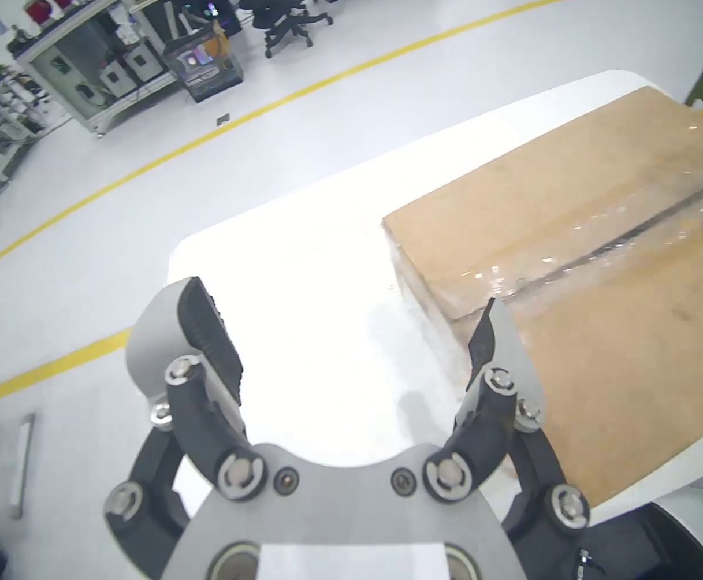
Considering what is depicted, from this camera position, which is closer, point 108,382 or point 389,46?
point 108,382

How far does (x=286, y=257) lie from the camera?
0.480 meters

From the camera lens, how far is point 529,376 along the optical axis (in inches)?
3.64

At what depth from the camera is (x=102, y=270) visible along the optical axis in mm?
1570

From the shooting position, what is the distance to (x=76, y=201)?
204.1 cm

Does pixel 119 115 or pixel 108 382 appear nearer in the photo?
pixel 108 382

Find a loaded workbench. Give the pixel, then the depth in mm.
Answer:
(81,27), 2040 mm

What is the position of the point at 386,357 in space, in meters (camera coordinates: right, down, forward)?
(0.046, 0.089, 0.364)

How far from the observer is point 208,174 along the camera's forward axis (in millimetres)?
1717

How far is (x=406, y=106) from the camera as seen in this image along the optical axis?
1.552 m

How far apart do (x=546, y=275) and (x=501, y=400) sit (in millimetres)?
155

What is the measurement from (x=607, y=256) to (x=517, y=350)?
0.533 feet

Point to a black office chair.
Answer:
(282, 6)

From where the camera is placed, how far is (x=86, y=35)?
2.095m

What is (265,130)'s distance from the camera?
1.778 meters

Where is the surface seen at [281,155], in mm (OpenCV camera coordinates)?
(-416, -799, 1613)

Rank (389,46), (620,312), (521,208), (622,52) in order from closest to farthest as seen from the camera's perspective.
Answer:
(620,312) → (521,208) → (622,52) → (389,46)

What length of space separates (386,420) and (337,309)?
164 mm

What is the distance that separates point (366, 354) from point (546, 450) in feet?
0.983
